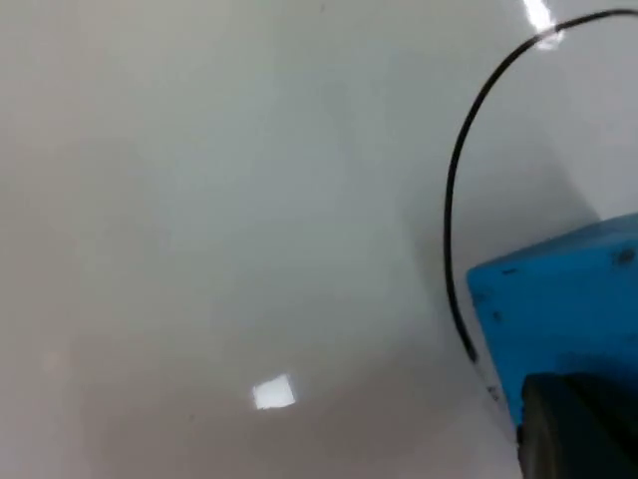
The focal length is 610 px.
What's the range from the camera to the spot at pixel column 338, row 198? about 0.146 metres
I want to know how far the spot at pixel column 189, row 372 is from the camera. about 0.127 metres
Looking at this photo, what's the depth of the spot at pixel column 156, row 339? about 0.125 metres
